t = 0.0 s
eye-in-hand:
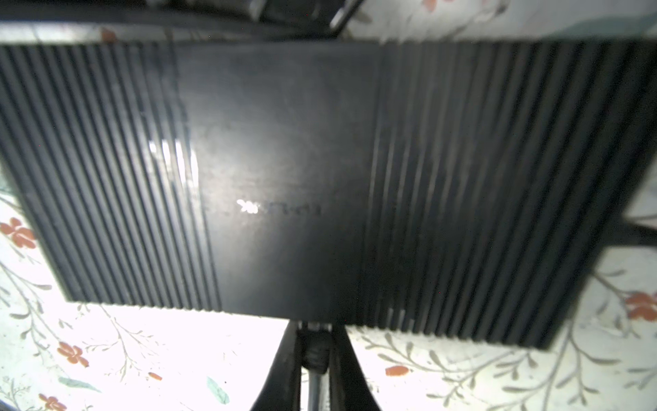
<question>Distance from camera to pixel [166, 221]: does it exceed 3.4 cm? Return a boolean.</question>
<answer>True</answer>
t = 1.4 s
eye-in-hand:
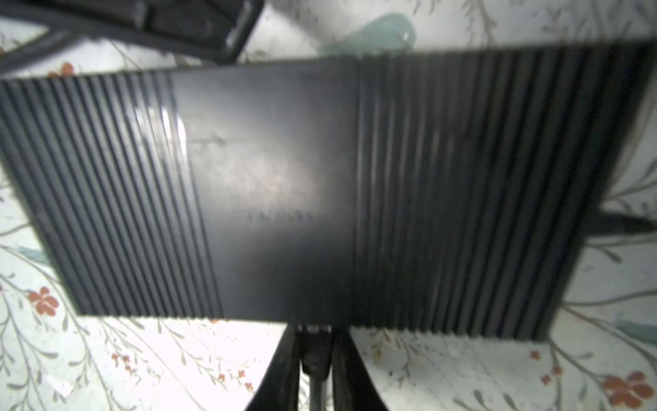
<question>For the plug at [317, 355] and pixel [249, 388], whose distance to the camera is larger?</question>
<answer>Pixel [249, 388].</answer>
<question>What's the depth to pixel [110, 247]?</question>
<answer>6.3 cm.</answer>
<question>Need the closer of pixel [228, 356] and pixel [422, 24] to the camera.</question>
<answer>Pixel [422, 24].</answer>
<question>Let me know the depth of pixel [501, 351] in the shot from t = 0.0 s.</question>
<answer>9.6 cm.</answer>
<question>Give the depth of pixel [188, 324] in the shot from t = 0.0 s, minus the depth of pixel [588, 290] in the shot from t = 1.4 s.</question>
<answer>2.9 cm.</answer>
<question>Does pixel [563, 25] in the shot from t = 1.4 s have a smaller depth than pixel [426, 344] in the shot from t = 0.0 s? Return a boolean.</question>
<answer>True</answer>
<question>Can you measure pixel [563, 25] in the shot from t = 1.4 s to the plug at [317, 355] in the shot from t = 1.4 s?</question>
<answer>12.6 cm.</answer>
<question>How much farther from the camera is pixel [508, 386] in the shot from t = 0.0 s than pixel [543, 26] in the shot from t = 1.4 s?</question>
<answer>3.2 cm.</answer>
